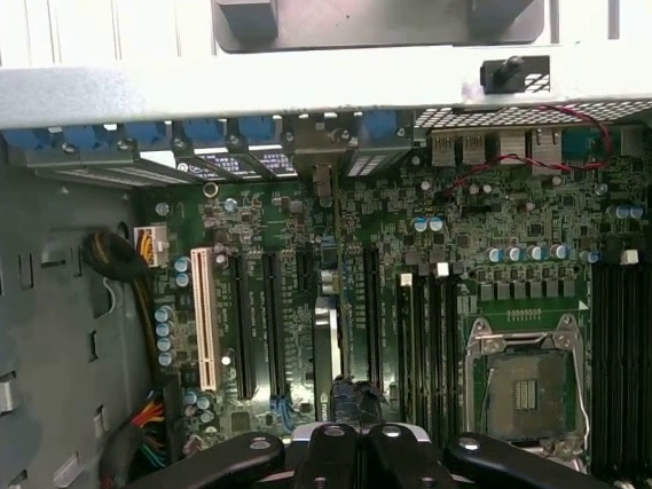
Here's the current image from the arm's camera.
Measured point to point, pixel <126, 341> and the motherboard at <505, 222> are 24 cm apart.
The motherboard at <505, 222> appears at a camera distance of 28 cm.
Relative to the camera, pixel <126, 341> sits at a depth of 26 cm.
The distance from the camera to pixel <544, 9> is 29 cm.
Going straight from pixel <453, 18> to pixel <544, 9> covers 6 cm.
